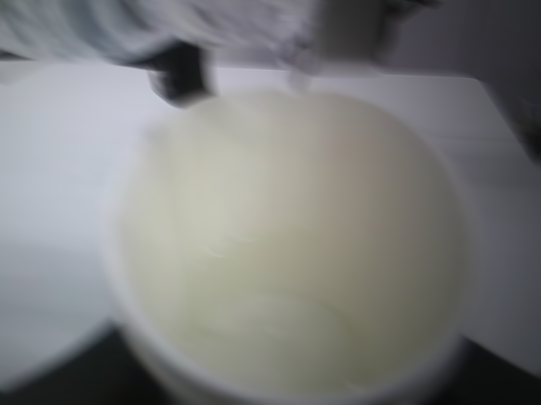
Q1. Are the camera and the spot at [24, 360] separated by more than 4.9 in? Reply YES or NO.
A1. YES

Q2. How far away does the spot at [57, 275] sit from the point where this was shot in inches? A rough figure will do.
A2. Approx. 10 in

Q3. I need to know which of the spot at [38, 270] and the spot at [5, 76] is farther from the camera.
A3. The spot at [5, 76]

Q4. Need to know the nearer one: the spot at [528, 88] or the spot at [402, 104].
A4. The spot at [402, 104]

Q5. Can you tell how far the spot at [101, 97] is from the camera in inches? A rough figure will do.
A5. Approx. 19 in

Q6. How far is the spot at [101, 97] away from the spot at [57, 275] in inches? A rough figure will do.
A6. Approx. 12 in

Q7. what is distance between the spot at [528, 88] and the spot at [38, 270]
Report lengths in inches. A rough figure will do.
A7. Approx. 65 in

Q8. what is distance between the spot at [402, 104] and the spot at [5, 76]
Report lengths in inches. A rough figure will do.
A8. Approx. 20 in

